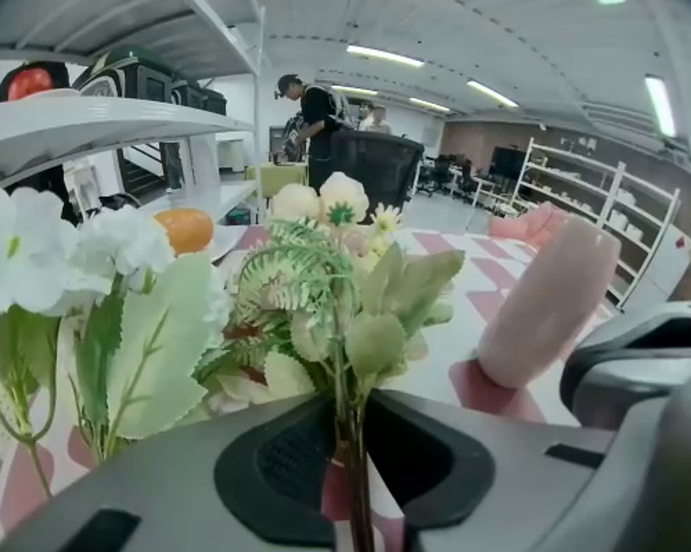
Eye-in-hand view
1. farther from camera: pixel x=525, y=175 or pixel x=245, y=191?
pixel x=525, y=175
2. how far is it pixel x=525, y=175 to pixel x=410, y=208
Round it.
10 feet
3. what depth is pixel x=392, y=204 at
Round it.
4 feet
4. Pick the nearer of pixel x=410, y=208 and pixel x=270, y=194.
pixel x=270, y=194
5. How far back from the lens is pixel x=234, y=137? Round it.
12 feet
